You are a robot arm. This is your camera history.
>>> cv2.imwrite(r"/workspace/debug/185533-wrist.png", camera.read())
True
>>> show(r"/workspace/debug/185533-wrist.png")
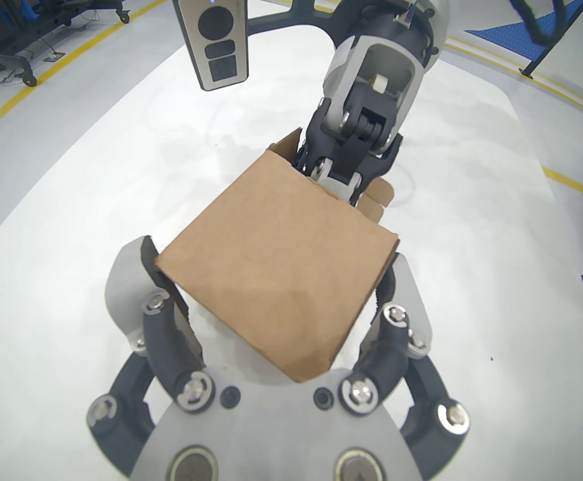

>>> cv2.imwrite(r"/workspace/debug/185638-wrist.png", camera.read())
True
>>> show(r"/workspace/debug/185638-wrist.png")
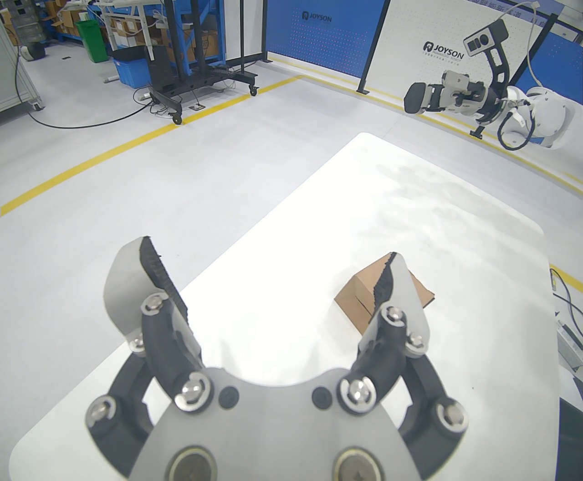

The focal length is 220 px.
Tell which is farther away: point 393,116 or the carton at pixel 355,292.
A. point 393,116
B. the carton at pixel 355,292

A

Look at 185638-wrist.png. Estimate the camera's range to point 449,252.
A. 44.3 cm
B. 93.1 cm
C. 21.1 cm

A

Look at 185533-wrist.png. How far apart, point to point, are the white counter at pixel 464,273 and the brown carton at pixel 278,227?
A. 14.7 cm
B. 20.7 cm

B

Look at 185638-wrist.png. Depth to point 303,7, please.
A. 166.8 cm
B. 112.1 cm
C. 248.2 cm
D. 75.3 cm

C

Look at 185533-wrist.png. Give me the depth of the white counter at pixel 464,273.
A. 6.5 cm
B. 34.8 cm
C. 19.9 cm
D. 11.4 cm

C

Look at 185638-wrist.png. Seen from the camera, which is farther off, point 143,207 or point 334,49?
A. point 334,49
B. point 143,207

A

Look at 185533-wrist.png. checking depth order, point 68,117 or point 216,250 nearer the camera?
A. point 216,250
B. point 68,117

A

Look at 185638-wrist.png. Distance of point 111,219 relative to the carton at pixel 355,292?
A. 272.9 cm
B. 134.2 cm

B

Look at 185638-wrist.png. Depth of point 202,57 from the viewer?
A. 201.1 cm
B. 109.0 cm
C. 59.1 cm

A

